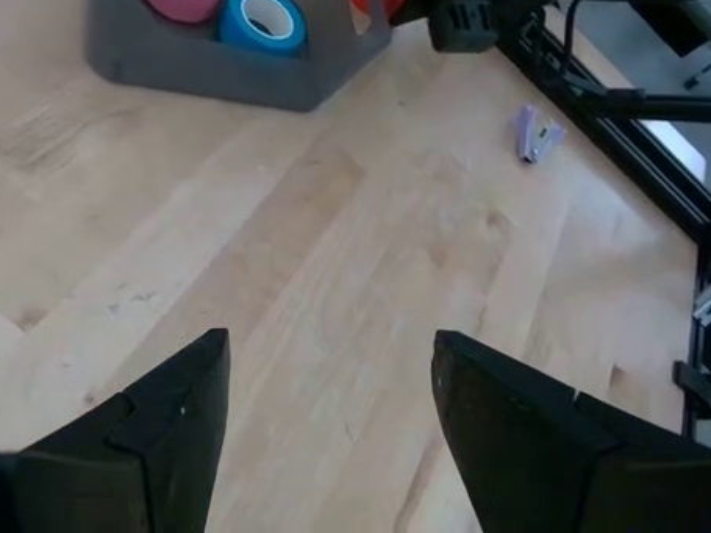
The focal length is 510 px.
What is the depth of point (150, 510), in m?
0.062
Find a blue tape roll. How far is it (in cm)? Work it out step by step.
Position in the image: (261, 14)
Edges: (222, 9), (304, 26)
Apparent size = √((304 − 222)² + (26 − 9)²) = 84 px
True size ≈ 6.4 cm
Depth = focal length × true size ÷ apparent size = 510 × 6.4 ÷ 84 = 38.9 cm
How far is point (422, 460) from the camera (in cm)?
32.9
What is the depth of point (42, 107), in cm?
30.4
